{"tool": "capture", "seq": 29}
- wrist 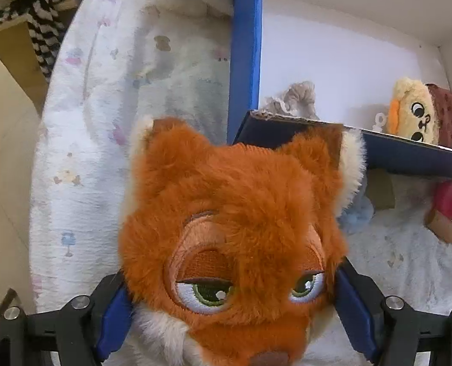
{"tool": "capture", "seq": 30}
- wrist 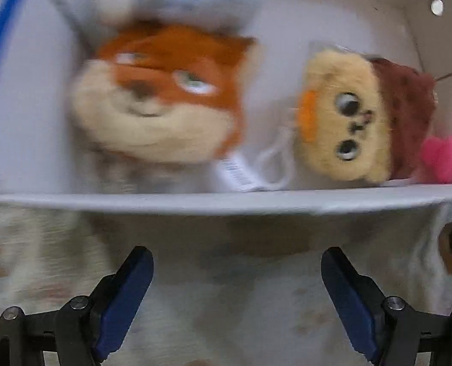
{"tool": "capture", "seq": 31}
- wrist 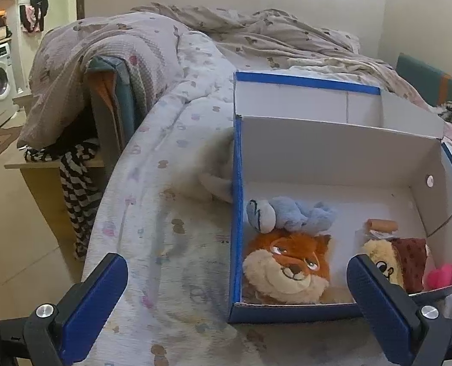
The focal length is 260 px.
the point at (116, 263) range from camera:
0.102 metres
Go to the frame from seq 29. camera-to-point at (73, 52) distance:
0.242 metres
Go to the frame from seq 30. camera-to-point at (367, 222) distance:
0.177 metres
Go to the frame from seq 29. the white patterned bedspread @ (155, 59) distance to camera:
0.255 metres
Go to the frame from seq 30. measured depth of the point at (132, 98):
0.111 metres
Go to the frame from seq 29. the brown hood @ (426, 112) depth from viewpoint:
0.194 metres
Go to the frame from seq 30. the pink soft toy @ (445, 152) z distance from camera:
0.164 metres
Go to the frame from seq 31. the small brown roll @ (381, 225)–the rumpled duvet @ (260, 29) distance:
1.361 metres
